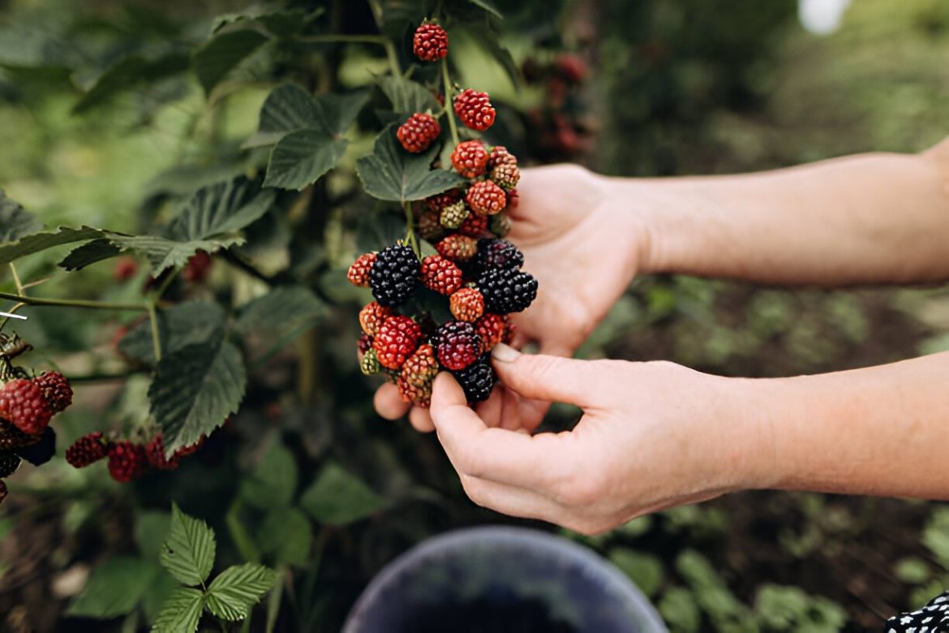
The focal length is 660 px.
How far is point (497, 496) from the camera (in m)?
0.276
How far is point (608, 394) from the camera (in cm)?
27.4
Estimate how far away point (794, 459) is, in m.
0.284
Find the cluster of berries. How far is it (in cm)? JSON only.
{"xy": [453, 267], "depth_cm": 26.8}
